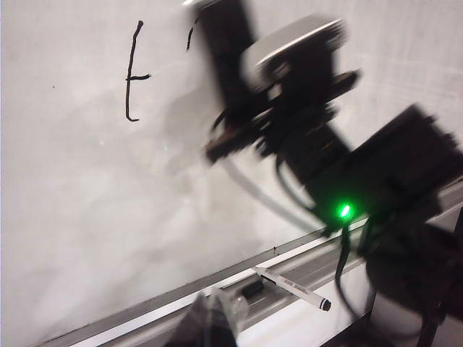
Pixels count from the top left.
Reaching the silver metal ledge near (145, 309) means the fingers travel 0.11 meters left, 0.27 meters down and 0.21 meters forward.
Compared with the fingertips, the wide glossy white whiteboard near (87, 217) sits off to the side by 0.14 meters left.
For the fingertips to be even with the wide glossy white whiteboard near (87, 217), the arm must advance 0.20 meters.
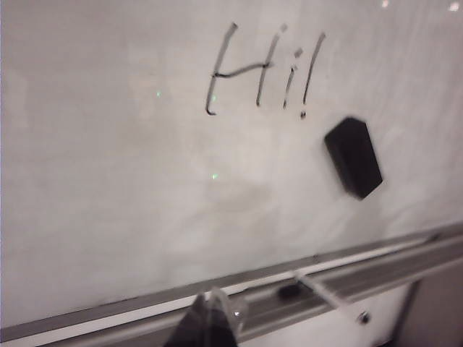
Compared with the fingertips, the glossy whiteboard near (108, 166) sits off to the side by 0.12 meters left.
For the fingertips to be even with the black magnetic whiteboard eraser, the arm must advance 0.34 meters.
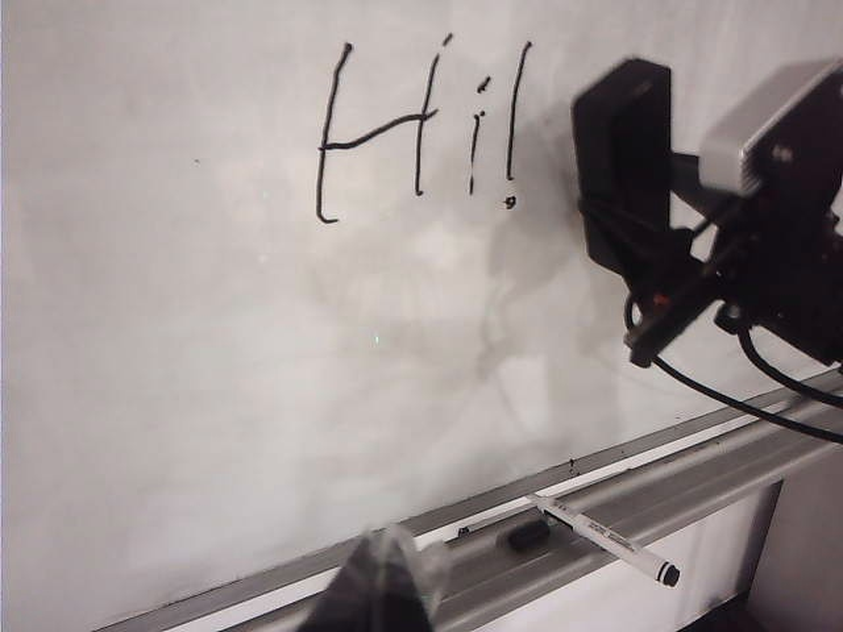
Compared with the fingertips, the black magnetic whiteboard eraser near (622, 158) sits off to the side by 0.10 meters right.
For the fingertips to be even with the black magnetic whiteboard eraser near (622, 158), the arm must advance 0.24 meters.
